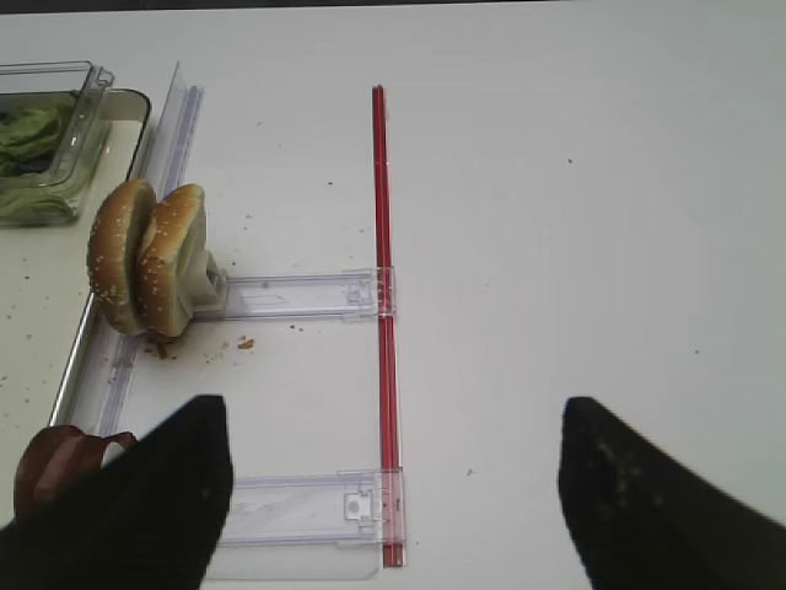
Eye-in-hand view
Q1. How far is the seeded bun halves at column 145, row 259 from the end effector fingertips in inches?
A1. My estimate: 9.9in.

